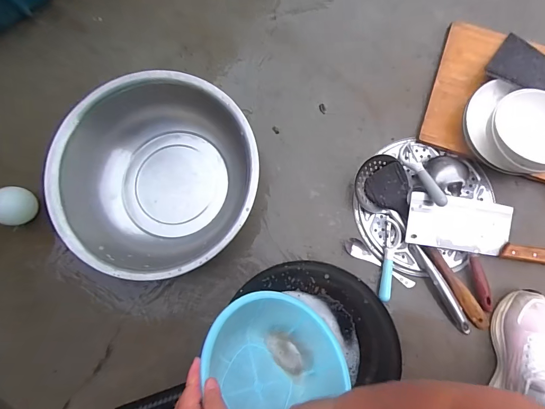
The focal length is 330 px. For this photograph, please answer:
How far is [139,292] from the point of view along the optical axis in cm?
68.9

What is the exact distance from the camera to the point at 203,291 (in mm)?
678

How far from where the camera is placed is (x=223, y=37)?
2.479ft

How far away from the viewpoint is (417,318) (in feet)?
2.08

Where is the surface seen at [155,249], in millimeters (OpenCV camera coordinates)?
(-231, 91, 672)

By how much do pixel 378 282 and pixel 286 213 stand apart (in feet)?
0.77

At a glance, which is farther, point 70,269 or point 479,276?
point 70,269

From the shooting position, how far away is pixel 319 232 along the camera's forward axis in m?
0.68

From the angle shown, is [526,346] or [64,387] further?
[64,387]

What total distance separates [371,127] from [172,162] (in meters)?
0.44

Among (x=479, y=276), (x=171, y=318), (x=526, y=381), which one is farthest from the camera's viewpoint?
(x=171, y=318)

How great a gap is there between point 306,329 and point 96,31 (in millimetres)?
808

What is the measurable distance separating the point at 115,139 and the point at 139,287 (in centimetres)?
30.8

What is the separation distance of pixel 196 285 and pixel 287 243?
0.20 meters

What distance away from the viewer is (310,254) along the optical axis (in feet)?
2.19

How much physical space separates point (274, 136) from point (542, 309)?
0.61 metres

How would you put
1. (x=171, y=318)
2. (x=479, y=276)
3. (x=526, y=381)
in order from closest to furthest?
(x=526, y=381) < (x=479, y=276) < (x=171, y=318)

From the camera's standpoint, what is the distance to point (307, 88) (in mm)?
742

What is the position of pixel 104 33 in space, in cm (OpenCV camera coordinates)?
(-38.1, -38.9, 77.4)

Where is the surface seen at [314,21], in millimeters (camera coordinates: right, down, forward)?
(100, -426, 759)

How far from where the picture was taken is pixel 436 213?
0.62 m

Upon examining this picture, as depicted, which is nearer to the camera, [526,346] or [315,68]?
[526,346]

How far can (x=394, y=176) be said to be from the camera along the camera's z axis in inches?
25.60
